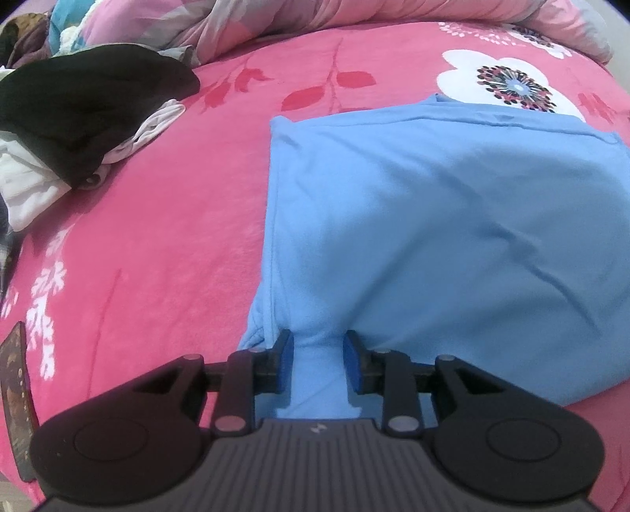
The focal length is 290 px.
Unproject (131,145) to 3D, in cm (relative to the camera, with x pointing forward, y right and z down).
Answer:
(28.8, -22.7, -15.5)

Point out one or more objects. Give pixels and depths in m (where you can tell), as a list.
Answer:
- blue garment (453, 219): 0.187 m
- pink flowered bedspread (158, 236): 0.221 m
- black garment (86, 102)
- pink quilt (315, 15)

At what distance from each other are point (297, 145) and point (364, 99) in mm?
100

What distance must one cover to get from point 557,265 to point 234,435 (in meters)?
0.22

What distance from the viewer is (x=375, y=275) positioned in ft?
0.58

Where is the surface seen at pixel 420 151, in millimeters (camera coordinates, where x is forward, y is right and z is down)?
(222, 88, -101)

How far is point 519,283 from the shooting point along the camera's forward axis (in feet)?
0.52

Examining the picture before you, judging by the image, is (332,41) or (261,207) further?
(332,41)

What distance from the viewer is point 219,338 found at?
0.17m

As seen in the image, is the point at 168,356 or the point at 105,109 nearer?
the point at 168,356

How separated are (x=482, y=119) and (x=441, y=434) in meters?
0.29

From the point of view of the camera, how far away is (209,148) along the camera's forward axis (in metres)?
0.27

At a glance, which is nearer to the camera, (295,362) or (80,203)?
(295,362)

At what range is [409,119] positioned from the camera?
0.24 m

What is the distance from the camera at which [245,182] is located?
0.23 metres

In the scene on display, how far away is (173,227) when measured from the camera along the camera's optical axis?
0.22m

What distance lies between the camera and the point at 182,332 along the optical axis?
17.7 centimetres

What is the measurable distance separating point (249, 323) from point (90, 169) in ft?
0.86
